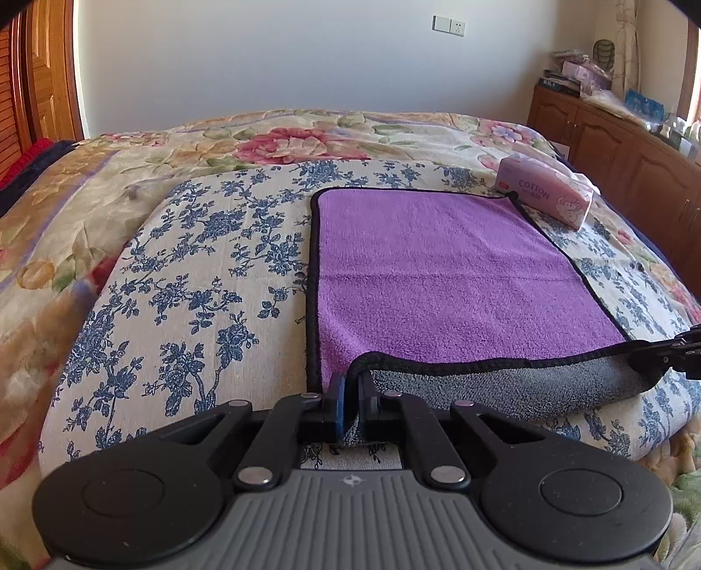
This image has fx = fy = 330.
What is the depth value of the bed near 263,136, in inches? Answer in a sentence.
The bed near 263,136 has a depth from the camera of 25.0 in.
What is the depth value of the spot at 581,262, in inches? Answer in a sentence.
The spot at 581,262 has a depth from the camera of 12.6 in.
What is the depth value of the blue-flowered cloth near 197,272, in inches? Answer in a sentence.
The blue-flowered cloth near 197,272 has a depth from the camera of 10.4 in.
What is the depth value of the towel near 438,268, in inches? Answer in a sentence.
The towel near 438,268 has a depth from the camera of 11.1 in.
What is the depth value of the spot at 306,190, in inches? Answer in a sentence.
The spot at 306,190 has a depth from the camera of 15.7 in.
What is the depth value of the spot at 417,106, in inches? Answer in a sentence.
The spot at 417,106 has a depth from the camera of 56.1 in.
